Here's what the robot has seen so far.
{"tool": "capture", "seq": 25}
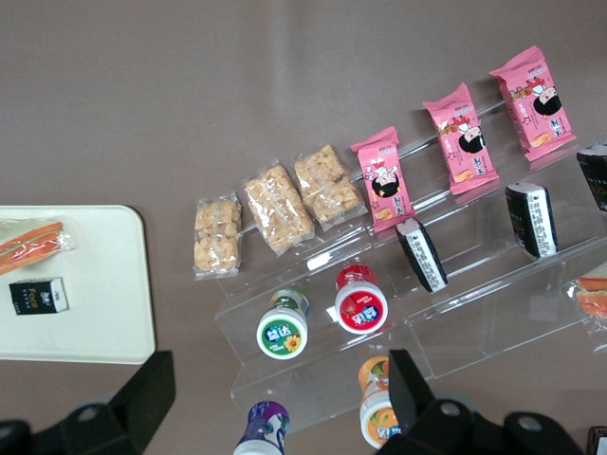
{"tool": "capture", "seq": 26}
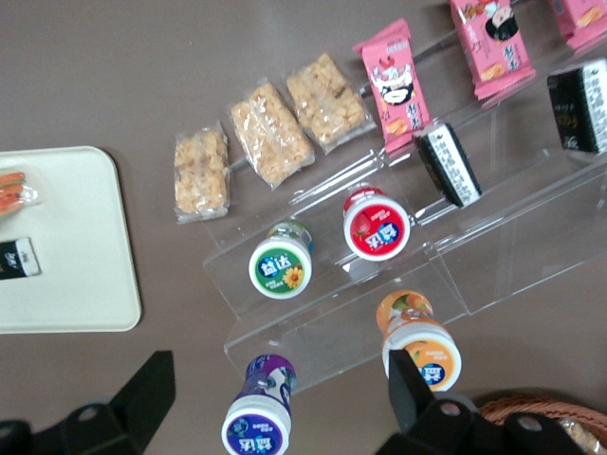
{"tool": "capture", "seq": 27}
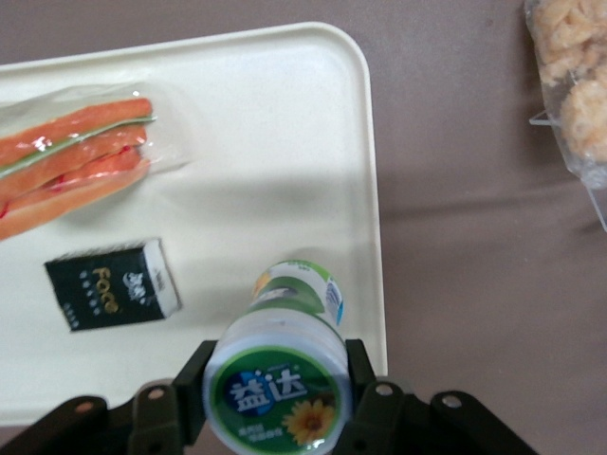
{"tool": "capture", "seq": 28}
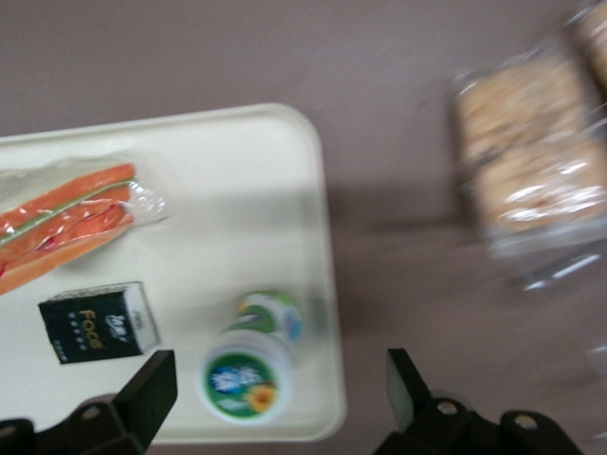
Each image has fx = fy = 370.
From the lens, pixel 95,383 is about 319 mm away.
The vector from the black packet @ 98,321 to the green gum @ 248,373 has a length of 158 mm.
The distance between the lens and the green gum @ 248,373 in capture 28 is 179 mm.
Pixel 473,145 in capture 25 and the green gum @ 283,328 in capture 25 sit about 311 mm from each other.
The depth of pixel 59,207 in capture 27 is 189 mm.
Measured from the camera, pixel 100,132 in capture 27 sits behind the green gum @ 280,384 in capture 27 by 77 mm.
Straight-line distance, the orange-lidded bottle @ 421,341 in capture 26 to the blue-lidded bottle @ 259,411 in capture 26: 136 mm.
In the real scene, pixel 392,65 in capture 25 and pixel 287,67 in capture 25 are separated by 142 mm, point to point.
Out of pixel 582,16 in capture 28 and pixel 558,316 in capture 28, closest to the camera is pixel 582,16 in capture 28.
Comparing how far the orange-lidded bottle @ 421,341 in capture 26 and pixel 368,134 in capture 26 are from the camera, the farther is pixel 368,134 in capture 26.
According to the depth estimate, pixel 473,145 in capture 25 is 439 mm from the camera.
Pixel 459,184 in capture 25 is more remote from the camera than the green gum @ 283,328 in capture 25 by 66 mm.
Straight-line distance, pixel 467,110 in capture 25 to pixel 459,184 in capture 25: 89 mm.
